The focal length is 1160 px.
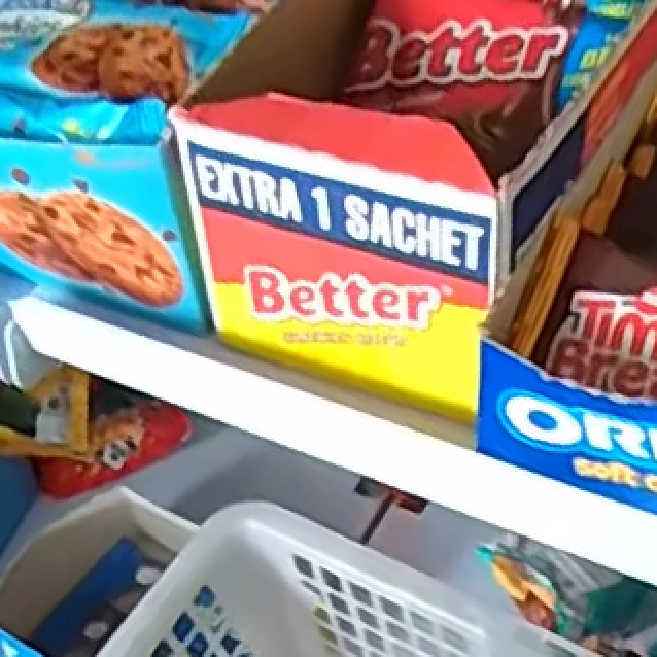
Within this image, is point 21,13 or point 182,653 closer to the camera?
point 21,13

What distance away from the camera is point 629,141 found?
1.270 ft

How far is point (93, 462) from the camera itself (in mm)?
868

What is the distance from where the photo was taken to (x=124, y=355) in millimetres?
423

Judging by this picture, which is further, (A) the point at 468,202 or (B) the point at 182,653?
(B) the point at 182,653

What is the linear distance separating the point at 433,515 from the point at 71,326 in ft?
1.526

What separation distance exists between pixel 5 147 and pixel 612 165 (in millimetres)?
187

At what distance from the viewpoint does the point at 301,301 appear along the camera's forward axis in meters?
0.349

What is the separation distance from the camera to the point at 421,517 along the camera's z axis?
0.824 m

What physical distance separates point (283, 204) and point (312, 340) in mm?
48

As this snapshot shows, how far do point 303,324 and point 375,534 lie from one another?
477mm

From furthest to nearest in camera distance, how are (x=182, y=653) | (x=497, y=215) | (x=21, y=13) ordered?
(x=182, y=653), (x=21, y=13), (x=497, y=215)

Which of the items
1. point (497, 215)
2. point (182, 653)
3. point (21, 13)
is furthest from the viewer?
point (182, 653)

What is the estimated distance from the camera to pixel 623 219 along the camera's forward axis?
36.0 cm

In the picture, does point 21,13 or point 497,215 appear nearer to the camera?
point 497,215

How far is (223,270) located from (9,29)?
11.3cm

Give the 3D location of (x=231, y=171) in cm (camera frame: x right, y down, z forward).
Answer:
(-2.7, -4.3, 32.9)

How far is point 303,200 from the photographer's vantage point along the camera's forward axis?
319 millimetres

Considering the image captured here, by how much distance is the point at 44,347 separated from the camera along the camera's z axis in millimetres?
409

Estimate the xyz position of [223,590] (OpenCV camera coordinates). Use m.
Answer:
(-0.046, 0.114, 0.493)

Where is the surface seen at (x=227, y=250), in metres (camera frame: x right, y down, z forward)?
(-0.030, -0.023, 0.353)

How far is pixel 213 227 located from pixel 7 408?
51.2cm

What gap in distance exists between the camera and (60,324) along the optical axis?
41.1cm
